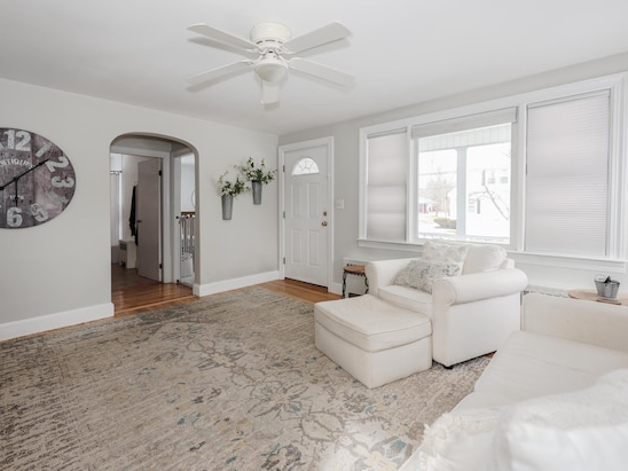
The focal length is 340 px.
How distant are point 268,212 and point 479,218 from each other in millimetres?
3141

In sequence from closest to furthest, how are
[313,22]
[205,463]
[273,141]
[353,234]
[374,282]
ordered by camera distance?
[205,463] < [313,22] < [374,282] < [353,234] < [273,141]

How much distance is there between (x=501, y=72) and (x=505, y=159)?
2.73 feet

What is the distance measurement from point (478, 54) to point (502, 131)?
1023 mm

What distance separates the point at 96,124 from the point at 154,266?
105 inches

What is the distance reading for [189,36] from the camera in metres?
2.38

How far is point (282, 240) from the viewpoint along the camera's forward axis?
559cm

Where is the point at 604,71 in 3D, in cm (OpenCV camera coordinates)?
(235, -133, 275)

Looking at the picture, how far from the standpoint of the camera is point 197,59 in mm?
2716

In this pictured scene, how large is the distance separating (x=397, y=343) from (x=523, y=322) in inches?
30.5

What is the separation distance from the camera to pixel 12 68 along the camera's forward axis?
2.86 meters

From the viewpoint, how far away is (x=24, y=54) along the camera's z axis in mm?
2613

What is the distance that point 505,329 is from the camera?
272 centimetres

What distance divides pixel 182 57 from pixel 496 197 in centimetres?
323

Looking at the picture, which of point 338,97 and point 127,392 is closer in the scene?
point 127,392

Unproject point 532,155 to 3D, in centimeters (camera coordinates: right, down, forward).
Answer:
(201, -74, 313)

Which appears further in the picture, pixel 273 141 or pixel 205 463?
pixel 273 141

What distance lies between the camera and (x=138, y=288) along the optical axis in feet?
16.7

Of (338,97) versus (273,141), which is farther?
(273,141)

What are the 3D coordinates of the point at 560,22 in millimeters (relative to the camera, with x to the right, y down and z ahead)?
(1628, -1406, 2242)

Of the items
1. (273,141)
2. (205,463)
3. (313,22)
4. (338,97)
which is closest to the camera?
(205,463)

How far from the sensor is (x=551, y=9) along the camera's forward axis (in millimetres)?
2097

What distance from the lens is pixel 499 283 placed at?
8.32ft
